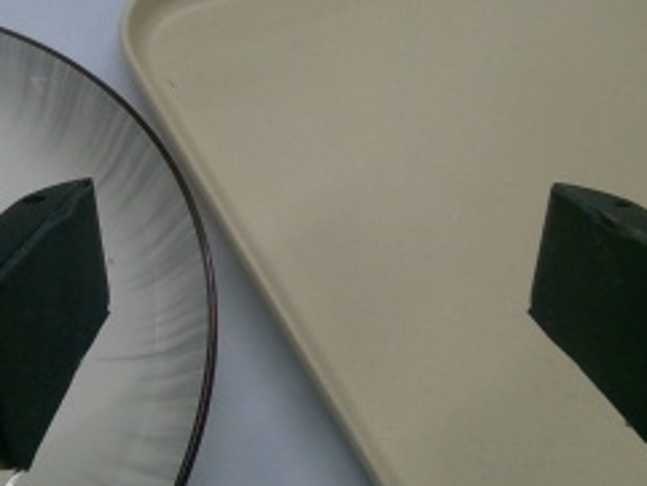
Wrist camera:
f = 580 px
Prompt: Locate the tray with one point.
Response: (x=465, y=151)

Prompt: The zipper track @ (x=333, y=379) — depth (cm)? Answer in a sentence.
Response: The camera can't see the zipper track from here.

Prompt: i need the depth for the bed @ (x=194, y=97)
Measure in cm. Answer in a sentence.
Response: I can't spot any bed.

